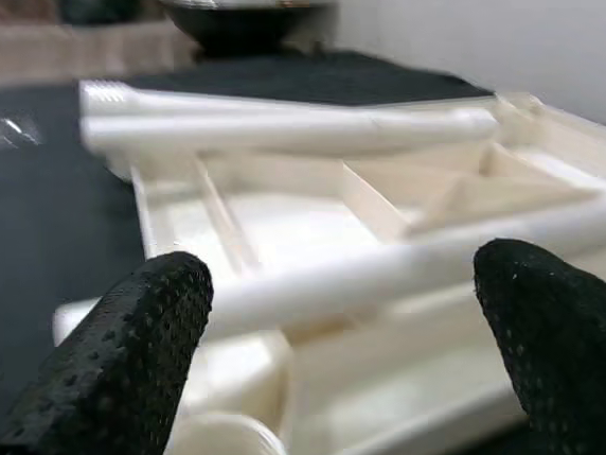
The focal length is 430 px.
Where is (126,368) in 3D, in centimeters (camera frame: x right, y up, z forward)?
(-2.5, -2.0, 6.2)

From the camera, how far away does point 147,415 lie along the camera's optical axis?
0.219 feet

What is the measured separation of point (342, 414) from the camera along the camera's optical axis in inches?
7.72

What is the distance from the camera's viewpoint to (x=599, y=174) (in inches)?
16.53

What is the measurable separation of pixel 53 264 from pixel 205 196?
115 millimetres

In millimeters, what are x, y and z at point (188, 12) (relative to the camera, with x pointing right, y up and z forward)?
(-230, 430, 853)

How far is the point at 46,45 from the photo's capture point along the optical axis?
94.5 cm

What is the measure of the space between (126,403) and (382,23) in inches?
35.78

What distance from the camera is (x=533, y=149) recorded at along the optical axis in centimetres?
47.6

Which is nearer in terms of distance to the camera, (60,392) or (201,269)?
(60,392)

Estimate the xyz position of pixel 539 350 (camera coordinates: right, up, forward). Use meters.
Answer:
(0.042, -0.022, 0.074)

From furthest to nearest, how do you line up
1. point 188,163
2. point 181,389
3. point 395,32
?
point 395,32
point 188,163
point 181,389

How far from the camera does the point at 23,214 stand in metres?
0.35

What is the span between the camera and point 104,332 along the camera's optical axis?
6.5 centimetres

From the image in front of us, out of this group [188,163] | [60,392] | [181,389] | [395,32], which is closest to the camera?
[60,392]

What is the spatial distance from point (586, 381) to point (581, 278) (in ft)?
0.06

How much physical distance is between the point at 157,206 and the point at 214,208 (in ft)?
0.15

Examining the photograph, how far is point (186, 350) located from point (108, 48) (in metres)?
1.11

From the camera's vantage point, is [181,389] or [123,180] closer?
[181,389]

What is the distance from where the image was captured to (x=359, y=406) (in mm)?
200

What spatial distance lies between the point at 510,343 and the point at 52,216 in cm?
36.0

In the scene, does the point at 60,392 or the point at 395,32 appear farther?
the point at 395,32

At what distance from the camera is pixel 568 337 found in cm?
6.8
